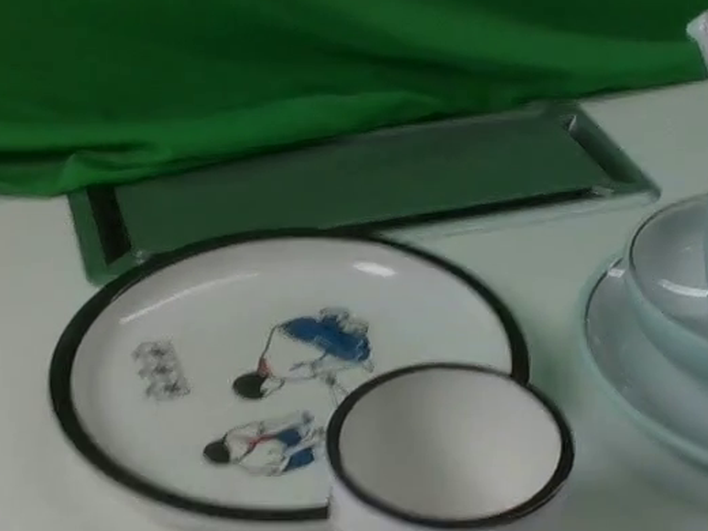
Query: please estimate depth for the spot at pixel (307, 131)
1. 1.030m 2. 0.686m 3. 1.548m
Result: 2
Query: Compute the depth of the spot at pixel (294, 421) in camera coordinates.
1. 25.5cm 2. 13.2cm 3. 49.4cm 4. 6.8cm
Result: 3
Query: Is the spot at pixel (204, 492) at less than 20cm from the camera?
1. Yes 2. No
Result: 2
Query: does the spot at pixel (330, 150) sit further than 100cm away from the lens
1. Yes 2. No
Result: 2
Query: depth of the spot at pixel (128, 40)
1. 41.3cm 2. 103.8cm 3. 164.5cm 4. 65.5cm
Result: 4
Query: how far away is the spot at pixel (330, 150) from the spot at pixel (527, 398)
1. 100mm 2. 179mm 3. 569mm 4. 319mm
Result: 4
